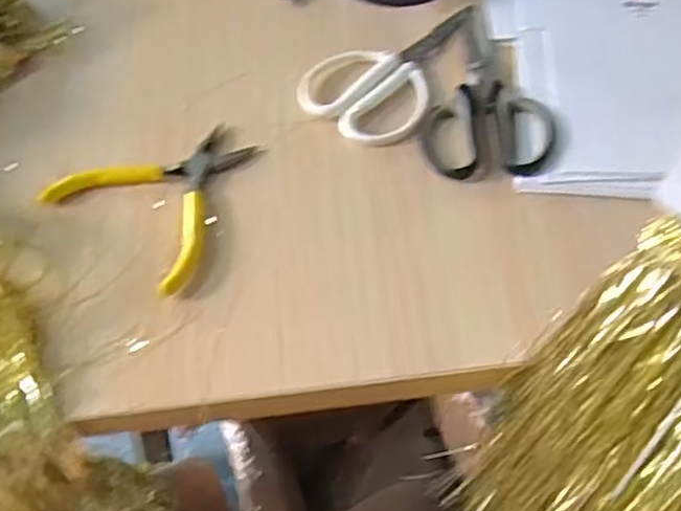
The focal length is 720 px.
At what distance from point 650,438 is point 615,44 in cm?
29.5

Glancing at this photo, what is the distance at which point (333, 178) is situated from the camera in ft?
1.393

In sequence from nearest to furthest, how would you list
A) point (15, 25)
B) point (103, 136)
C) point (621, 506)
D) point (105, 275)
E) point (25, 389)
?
point (621, 506) < point (25, 389) < point (105, 275) < point (103, 136) < point (15, 25)

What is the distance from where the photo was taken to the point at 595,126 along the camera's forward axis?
41.4 centimetres

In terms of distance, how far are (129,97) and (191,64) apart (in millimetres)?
46

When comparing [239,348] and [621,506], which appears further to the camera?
[239,348]

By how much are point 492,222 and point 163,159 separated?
0.201 metres

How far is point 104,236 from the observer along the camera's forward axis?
41.6cm

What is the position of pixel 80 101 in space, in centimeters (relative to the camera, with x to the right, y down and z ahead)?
(-16.4, -9.8, 48.2)

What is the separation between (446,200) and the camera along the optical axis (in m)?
0.406

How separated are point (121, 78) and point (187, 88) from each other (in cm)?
4.6

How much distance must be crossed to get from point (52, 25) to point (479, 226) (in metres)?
0.331

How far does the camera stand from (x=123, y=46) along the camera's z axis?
1.660 feet

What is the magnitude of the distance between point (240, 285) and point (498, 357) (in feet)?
0.465

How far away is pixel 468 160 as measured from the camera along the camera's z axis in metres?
0.416

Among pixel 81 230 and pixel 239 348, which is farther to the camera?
pixel 81 230

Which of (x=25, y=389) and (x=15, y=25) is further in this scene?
(x=15, y=25)

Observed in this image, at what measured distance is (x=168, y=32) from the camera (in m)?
0.510

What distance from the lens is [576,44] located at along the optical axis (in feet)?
1.517

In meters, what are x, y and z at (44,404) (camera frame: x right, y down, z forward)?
(-0.141, 0.072, 0.361)

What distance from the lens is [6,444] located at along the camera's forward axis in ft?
1.197

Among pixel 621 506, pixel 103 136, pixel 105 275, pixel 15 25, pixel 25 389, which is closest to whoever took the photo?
pixel 621 506

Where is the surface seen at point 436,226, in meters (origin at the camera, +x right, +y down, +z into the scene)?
(0.054, -0.016, 0.397)
